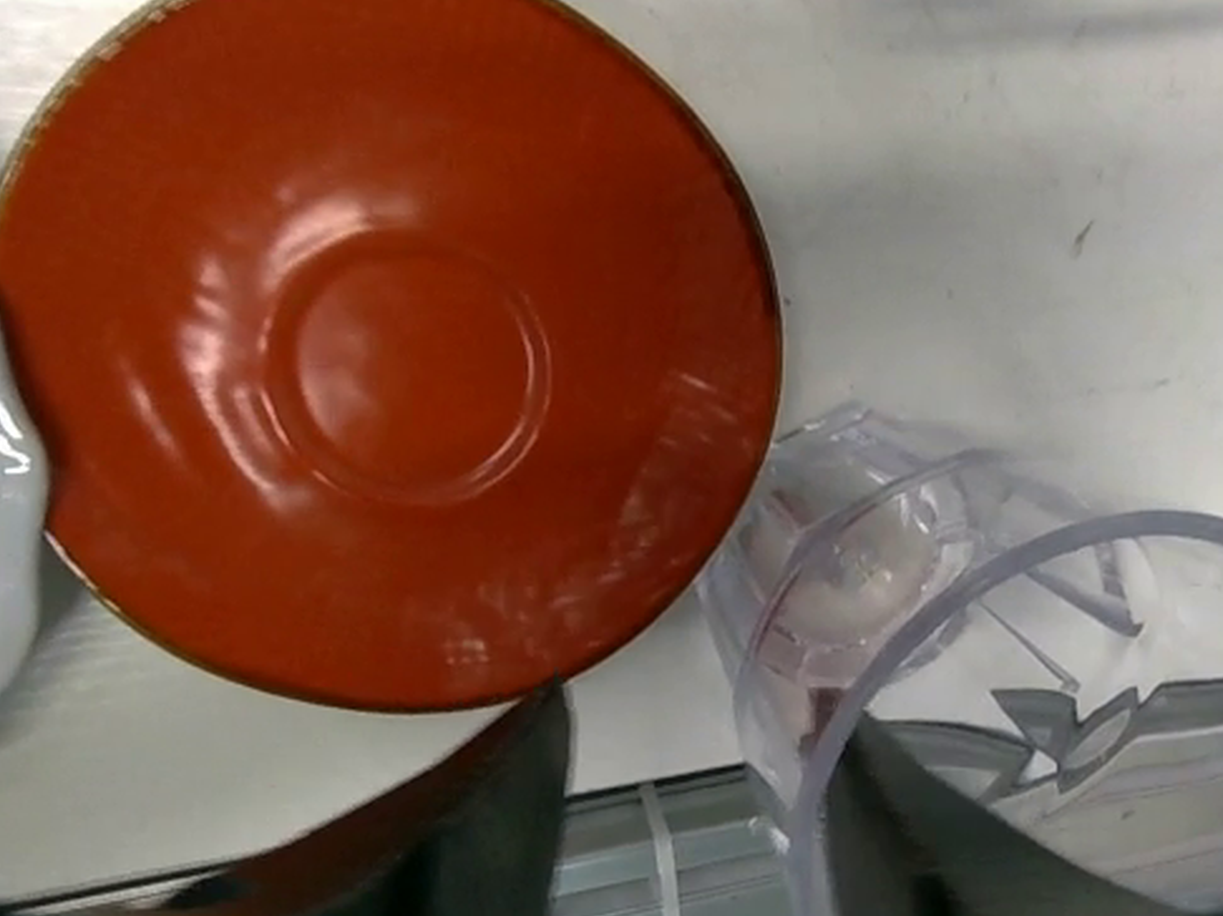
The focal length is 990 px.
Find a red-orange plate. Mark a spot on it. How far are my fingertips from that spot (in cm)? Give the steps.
Where the fingertips would meet: pixel (691, 710), depth ≈ 14.9 cm
Red-orange plate: pixel (386, 285), depth ≈ 15.5 cm
Ahead = object depth - fingertip depth = 15.5 - 14.9 = 0.6 cm
Right of the fingertips ≈ -4.9 cm
Down from the fingertips ≈ -6.6 cm
Distance = √(ahead² + right² + down²) = √(0.6² + (-4.9)² + (-6.6)²) = 8.2 cm
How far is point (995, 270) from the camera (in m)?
0.19
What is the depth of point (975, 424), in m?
0.21
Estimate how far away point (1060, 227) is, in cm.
19.3
